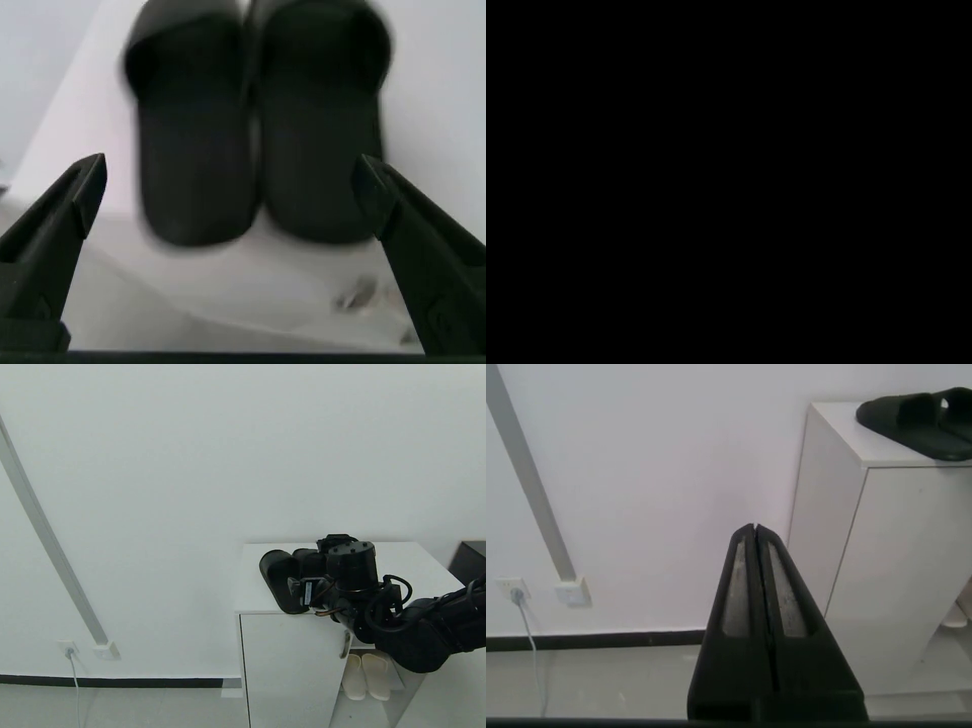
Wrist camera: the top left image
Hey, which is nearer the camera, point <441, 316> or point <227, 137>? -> Point <441, 316>.
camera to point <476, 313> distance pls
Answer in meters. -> 0.073 m.
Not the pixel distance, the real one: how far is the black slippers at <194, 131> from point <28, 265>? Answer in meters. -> 0.155 m.
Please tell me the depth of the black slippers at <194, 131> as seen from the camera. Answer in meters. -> 0.215 m.
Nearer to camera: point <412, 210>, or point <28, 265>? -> Point <28, 265>.
